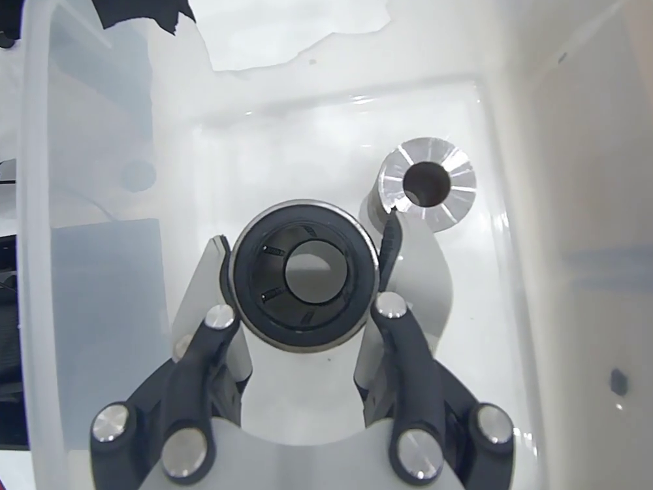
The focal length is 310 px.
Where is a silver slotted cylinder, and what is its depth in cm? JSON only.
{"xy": [428, 179], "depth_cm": 12.3}
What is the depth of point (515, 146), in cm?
15.6
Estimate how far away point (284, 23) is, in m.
0.12
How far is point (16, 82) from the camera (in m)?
0.87
